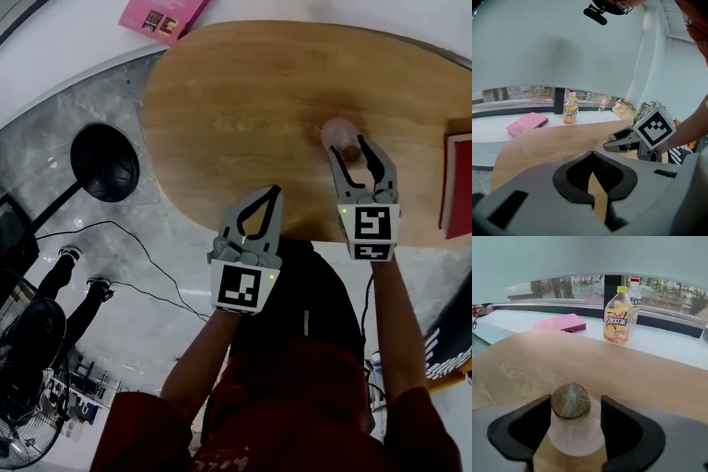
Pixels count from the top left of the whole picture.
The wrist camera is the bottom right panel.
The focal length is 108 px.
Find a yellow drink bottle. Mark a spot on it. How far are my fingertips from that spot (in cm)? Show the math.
Where the fingertips would meet: at (568, 392), depth ≈ 10.7 cm
Yellow drink bottle: at (618, 321), depth ≈ 35.1 cm
Forward = object depth - fingertip depth = 35.1 - 10.7 = 24.4 cm
Right of the fingertips ≈ 15.2 cm
Down from the fingertips ≈ -12.1 cm
Straight-line distance = √(forward² + right² + down²) = √(24.4² + 15.2² + (-12.1)²) = 31.2 cm
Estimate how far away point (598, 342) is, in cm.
32.1
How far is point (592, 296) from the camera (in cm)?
72.8
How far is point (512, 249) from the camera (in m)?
0.51
